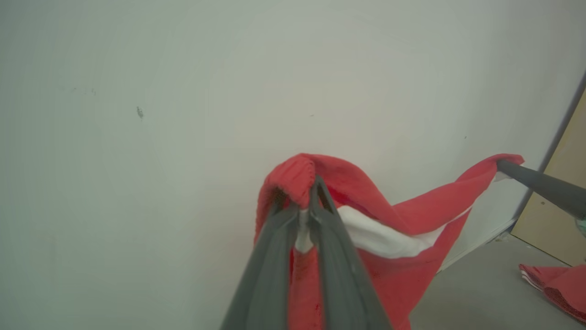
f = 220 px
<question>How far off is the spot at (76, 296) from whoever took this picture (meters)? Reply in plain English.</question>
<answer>0.208 m, roughly.</answer>
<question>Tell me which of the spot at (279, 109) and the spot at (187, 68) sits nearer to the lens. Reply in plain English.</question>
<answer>Looks like the spot at (187, 68).</answer>
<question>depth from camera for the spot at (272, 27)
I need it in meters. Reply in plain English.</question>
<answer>0.216 m or so.</answer>
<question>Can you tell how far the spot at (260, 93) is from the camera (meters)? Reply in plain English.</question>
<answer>Maybe 0.232 m.</answer>
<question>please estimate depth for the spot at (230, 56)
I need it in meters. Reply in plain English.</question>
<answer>0.203 m from the camera.</answer>
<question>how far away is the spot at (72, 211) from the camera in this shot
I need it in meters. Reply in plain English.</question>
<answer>The depth is 0.183 m.</answer>
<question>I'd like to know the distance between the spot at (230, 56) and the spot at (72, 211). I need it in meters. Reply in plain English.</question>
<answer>Around 0.195 m.</answer>
